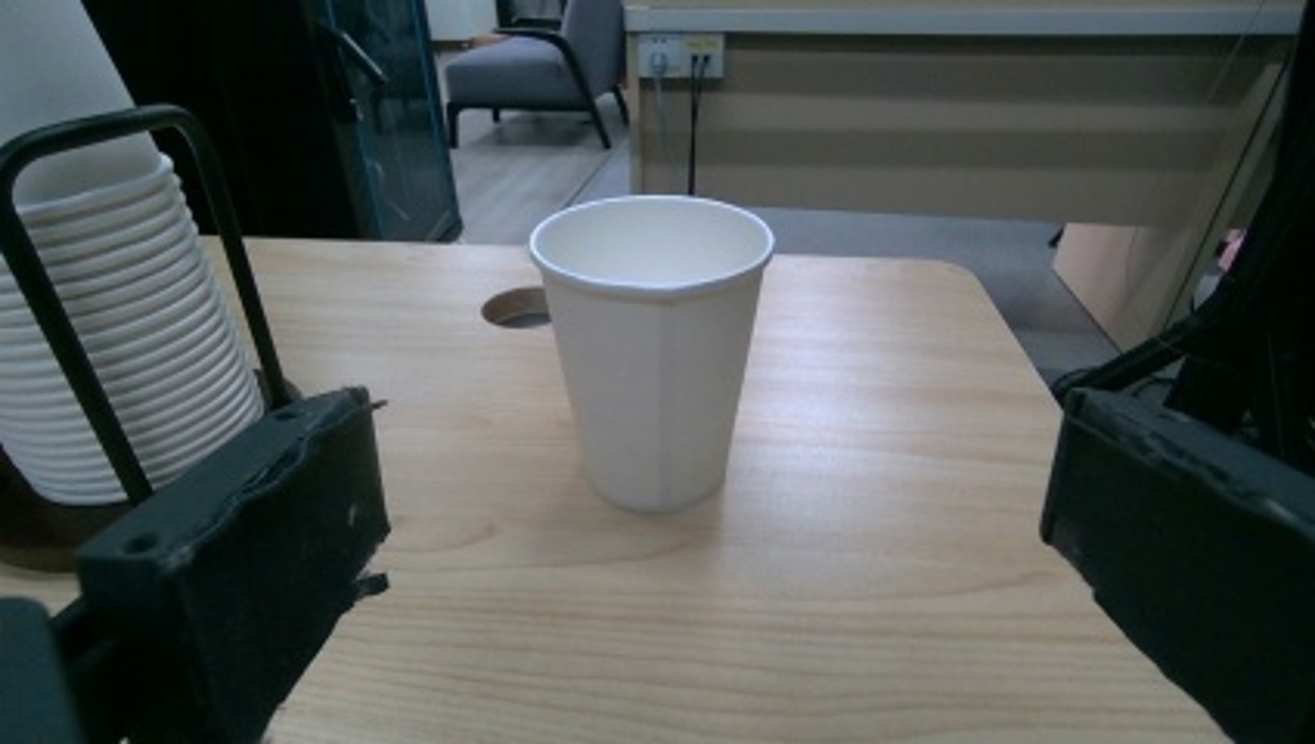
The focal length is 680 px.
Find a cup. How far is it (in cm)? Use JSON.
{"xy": [662, 364], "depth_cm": 19.2}
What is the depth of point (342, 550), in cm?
8.0
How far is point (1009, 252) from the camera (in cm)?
208.5
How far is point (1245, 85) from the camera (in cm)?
122.1
